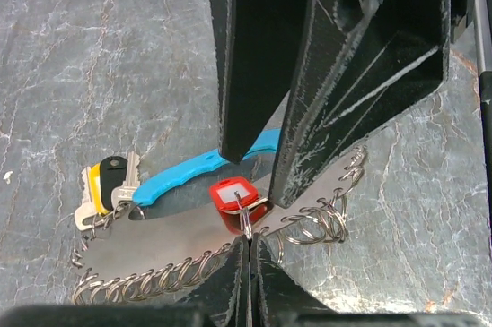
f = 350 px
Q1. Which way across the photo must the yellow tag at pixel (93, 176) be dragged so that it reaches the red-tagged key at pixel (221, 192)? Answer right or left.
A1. Right.

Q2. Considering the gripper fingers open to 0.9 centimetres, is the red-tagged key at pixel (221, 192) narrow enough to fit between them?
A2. No.

